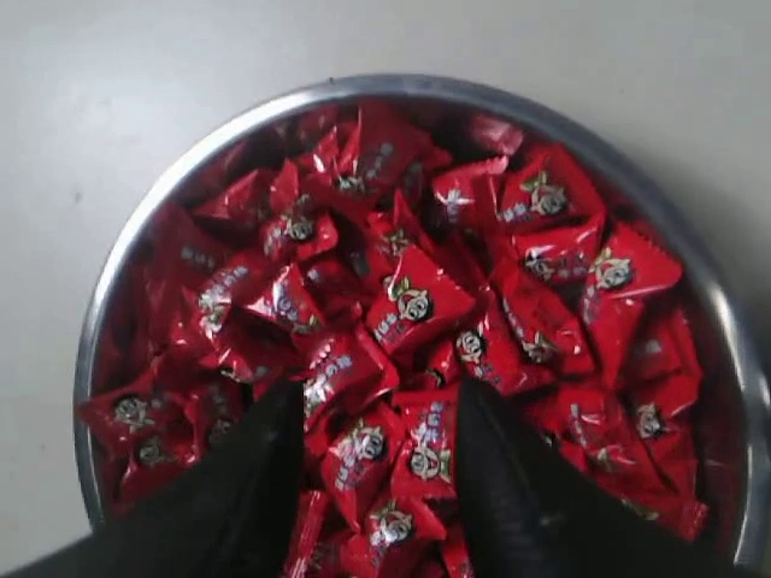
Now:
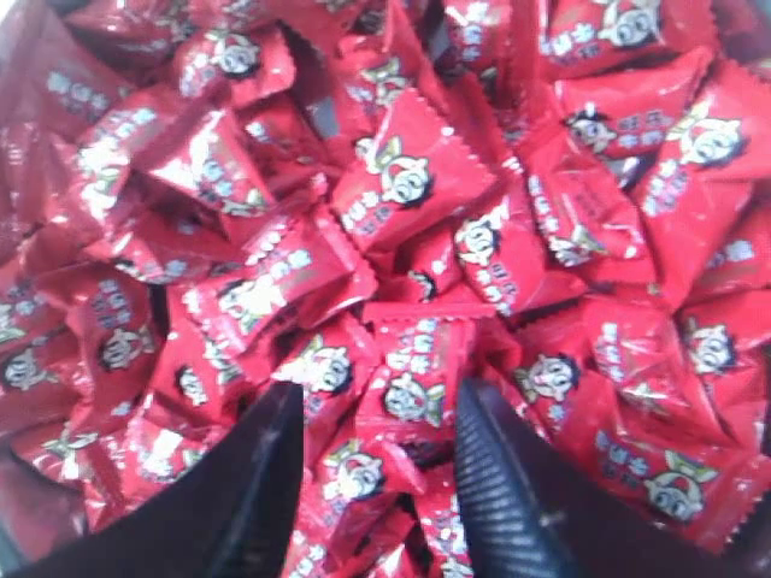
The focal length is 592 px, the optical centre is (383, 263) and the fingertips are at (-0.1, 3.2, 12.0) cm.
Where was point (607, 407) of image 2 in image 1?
[581, 468]
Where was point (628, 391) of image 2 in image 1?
[593, 455]
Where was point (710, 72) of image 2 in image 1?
[608, 228]
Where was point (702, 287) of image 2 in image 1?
[635, 374]
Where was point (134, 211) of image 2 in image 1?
[233, 333]
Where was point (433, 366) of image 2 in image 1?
[442, 435]
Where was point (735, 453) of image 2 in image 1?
[676, 501]
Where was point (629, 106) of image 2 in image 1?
[559, 251]
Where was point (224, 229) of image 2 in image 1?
[293, 343]
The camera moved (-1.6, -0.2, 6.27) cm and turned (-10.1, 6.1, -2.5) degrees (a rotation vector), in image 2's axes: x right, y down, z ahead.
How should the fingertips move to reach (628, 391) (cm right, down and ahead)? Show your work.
Same point in image 1: (593, 455)
Lens distortion: small
With the camera's turn undone = (593, 455) rotated by (10.1, -6.1, 2.5) degrees = (512, 348)
Parallax in x = 512 − 628 = -116 px
Pixels from centre = 512 − 383 = 129 px
Depth = (focal length × move right − pixels from centre × move ahead) / parallax = (592 × (-1.6) − 129 × 6.27) / (-116) = (-947.2 − 808.83) / (-116) = -1756.03 / (-116) = 15.1 cm
Right of the camera = (x − centre x) × depth / focal length = (628 − 383) × 15.1 / 592 = 6.2 cm
Down from the camera = (y − centre y) × depth / focal length = (391 − 263) × 15.1 / 592 = 3.3 cm
From the fingertips = (right, down, depth) − fingertips = (6.2, 3.3, 15.1) − (-0.1, 3.2, 12.0) = (6.3, 0.1, 3.1) cm
Would the fingertips close on that exact spot? no
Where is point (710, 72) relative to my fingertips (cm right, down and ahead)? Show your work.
Same point in image 1: (608, 228)
Lens distortion: small
With the camera's turn undone = (608, 228) rotated by (10.1, -6.1, 2.5) degrees = (546, 133)
Parallax in x = 546 − 710 = -164 px
Pixels from centre = 546 − 383 = 163 px
Depth = (focal length × move right − pixels from centre × move ahead) / parallax = (592 × (-1.6) − 163 × 6.27) / (-164) = (-947.2 − 1022.01) / (-164) = -1969.21 / (-164) = 12.0 cm
Right of the camera = (x − centre x) × depth / focal length = (710 − 383) × 12.0 / 592 = 6.6 cm
Down from the camera = (y − centre y) × depth / focal length = (72 − 263) × 12.0 / 592 = -3.9 cm
From the fingertips = (right, down, depth) − fingertips = (6.6, -3.9, 12.0) − (-0.1, 3.2, 12.0) = (6.7, -7.1, 0.0) cm
Would the fingertips close on that exact spot? no
